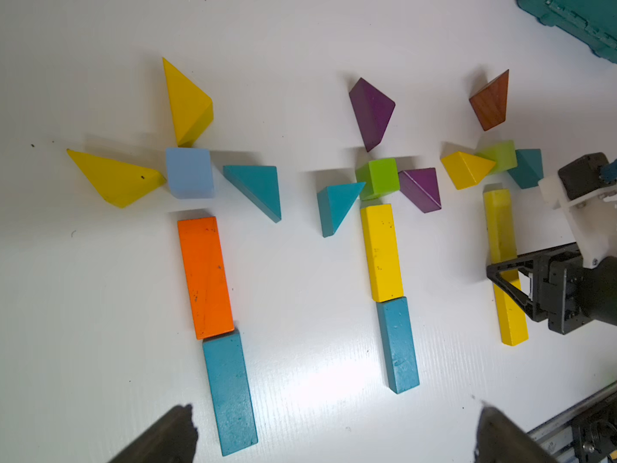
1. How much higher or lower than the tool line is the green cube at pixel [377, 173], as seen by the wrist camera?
up: 3.2 cm
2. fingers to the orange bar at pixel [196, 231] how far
18.6 cm
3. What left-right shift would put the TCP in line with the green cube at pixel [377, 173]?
right: 4.0 cm
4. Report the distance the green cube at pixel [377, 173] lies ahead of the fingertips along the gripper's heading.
21.2 cm
